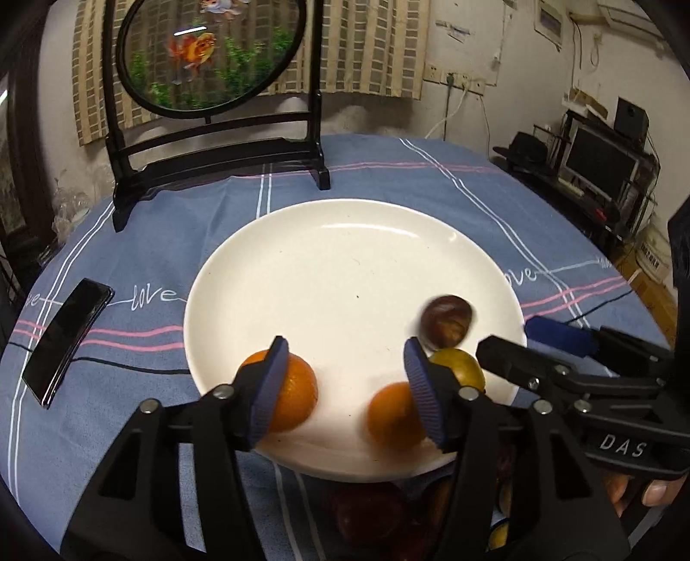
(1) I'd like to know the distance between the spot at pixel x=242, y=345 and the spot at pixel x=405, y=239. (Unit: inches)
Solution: 7.2
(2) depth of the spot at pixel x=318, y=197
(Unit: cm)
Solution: 36.5
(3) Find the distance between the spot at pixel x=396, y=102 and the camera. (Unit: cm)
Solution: 91.7
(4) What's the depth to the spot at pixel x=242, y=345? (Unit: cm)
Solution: 17.5
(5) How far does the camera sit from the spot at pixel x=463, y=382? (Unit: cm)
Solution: 12.5
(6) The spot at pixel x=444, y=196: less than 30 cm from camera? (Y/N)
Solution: N
